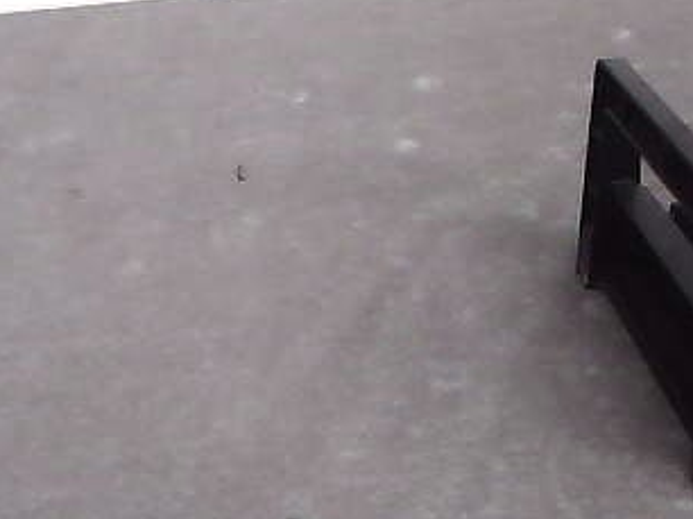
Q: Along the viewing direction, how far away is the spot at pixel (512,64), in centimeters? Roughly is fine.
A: about 56 centimeters
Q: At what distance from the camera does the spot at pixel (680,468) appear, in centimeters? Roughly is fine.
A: about 29 centimeters
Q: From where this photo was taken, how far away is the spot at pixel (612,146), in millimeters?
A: about 354 millimeters
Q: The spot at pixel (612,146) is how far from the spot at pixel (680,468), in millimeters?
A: about 113 millimeters
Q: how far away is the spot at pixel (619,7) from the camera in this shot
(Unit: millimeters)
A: about 621 millimeters
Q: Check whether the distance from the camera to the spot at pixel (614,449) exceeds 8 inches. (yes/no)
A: yes
